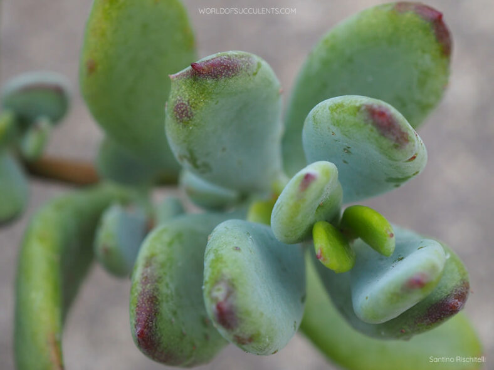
The fleshy leaf seen at [419, 312] has a depth from the camera of three inches.
The z-distance from the camera to the thick stem seen at [63, 170] is six inches.
Straight-line distance, the fleshy leaf seen at [419, 312] to the thick stem seen at [63, 170]: three inches.
